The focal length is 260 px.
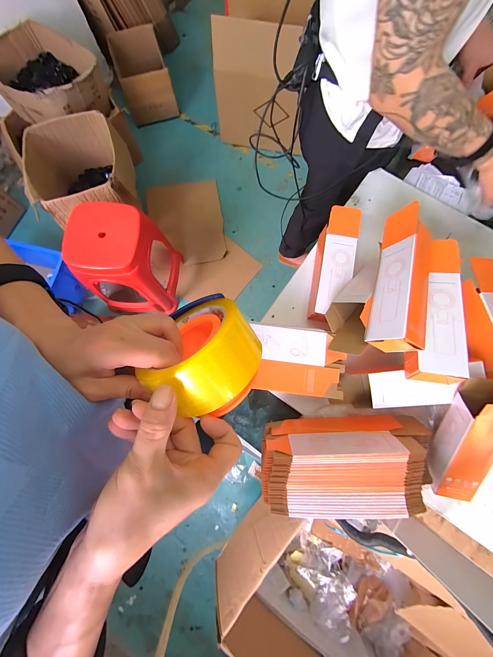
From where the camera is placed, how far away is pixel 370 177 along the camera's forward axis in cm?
62.8

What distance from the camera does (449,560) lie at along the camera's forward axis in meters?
0.313

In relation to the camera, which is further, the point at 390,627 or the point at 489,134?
the point at 390,627

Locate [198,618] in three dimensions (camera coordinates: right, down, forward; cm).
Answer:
(-19.0, 114.9, 102.7)

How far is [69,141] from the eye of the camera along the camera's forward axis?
47.67 inches

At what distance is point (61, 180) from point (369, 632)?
2.318 meters

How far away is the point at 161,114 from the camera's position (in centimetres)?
155.7

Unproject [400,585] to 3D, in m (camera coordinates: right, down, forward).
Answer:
(0.576, 0.961, 0.968)

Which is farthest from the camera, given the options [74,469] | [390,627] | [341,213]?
[390,627]

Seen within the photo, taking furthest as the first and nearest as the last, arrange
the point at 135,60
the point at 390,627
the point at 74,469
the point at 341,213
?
the point at 135,60 > the point at 390,627 > the point at 341,213 > the point at 74,469

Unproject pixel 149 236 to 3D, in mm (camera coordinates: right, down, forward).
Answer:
(-377, -360, 1012)

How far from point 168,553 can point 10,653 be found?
1.207 m

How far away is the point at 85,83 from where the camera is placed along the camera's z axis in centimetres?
113.4

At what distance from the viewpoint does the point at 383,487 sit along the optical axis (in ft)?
1.273

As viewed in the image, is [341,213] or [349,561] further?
[349,561]

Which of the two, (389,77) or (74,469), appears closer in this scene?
(74,469)

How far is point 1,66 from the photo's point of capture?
1268 millimetres

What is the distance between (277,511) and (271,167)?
1.665 m

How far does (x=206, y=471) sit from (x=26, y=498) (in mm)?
104

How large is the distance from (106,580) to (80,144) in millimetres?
1637

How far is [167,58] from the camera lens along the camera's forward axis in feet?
5.918

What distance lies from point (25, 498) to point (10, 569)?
0.031 m

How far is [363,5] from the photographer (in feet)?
1.231
